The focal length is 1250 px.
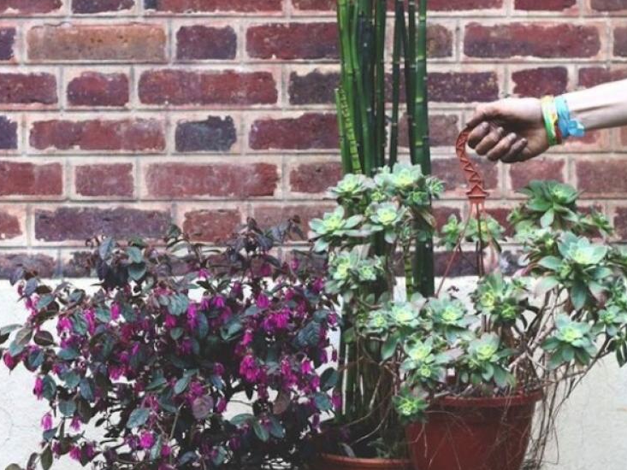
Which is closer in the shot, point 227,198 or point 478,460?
point 478,460

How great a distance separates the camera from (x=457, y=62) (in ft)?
9.71

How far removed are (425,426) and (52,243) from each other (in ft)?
3.60

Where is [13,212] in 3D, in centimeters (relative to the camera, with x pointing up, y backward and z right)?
(5, -293, -71)

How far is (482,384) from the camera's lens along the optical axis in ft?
7.21

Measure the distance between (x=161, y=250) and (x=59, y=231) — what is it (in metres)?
0.25

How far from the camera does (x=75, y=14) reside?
2934 millimetres

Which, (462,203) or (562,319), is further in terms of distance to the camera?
(462,203)

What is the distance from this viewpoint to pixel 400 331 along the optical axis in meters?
2.23

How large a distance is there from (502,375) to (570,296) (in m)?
0.18

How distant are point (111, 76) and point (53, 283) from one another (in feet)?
1.66

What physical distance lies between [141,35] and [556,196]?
1.10m

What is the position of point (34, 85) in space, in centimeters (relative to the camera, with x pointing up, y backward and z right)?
(35, -293, -66)

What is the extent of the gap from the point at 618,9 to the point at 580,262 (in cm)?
103

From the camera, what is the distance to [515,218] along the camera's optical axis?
8.06ft

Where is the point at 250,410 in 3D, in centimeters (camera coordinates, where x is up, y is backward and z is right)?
(-42, -301, -15)

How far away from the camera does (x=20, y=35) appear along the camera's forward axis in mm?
2932

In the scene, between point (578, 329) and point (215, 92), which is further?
point (215, 92)

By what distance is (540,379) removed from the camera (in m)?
2.29

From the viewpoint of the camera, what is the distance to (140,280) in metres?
2.30

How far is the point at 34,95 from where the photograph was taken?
9.63 ft
